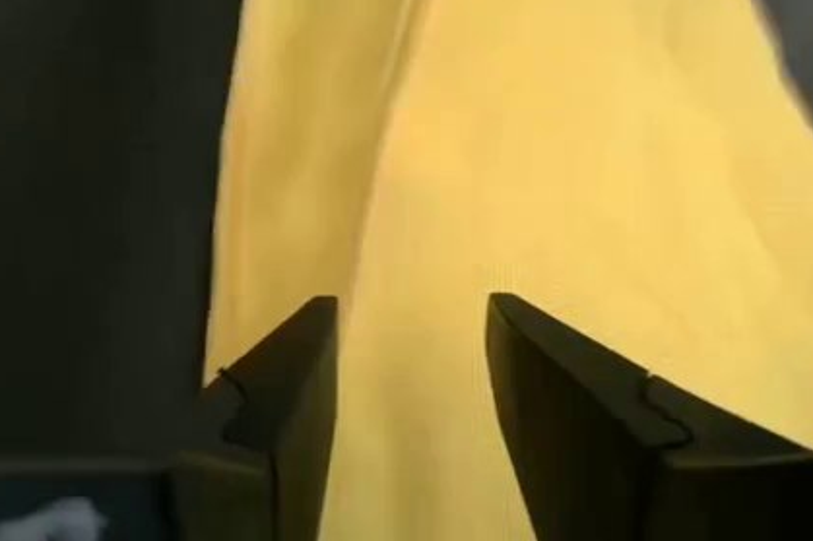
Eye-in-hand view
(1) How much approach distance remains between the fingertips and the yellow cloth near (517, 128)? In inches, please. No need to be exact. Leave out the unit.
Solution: 4
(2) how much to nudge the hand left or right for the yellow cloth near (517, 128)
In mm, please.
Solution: right by 39
